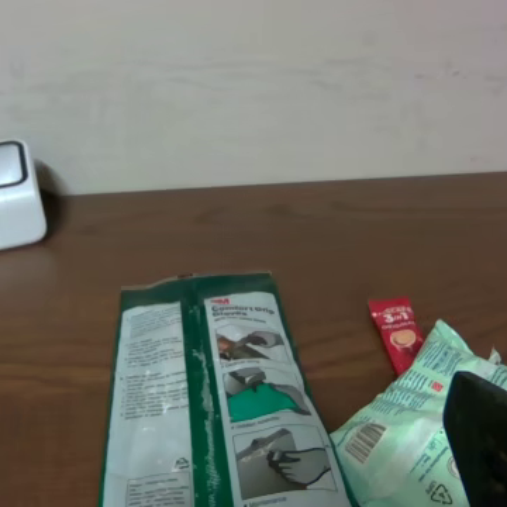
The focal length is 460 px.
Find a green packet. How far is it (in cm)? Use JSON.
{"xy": [218, 442], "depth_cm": 25.8}
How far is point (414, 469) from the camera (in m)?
0.24
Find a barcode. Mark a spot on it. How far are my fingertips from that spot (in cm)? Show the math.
Where the fingertips would meet: pixel (206, 419), depth ≈ 9.5 cm
Barcode: pixel (369, 434), depth ≈ 26.1 cm
Forward = object depth - fingertip depth = 26.1 - 9.5 = 16.6 cm
Right of the fingertips ≈ 9.3 cm
Down from the fingertips ≈ 7.0 cm
Straight-line distance = √(forward² + right² + down²) = √(16.6² + 9.3² + 7.0²) = 20.3 cm
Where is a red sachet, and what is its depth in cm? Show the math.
Location: (390, 310)
Edge pixels: (381, 338), (416, 325)
Apparent span = √((416 - 381)² + (338 - 325)²) = 37 px
True span ≈ 2.9 cm
Depth = focal length × true span / apparent span = 460 × 2.9 / 37 = 36.1 cm
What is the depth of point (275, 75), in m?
0.55
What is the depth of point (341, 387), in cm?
31.1
